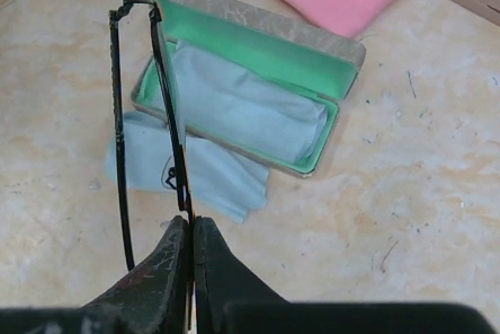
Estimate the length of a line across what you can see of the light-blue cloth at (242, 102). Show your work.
Real size ≈ 5.6 cm
Endpoints: (227, 140), (255, 75)
Size in the image = sqrt((255 - 227)^2 + (140 - 75)^2) = 71 px
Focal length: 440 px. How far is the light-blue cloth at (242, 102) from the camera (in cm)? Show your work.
Depth = focal length * real size / size in the image = 440 * 5.6 / 71 = 34.7 cm
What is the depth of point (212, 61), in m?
0.357
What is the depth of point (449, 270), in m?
0.321
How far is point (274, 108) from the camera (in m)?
0.354
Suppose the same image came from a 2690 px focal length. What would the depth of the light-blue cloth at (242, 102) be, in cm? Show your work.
Depth = focal length * real size / size in the image = 2690 * 5.6 / 71 = 212.2 cm
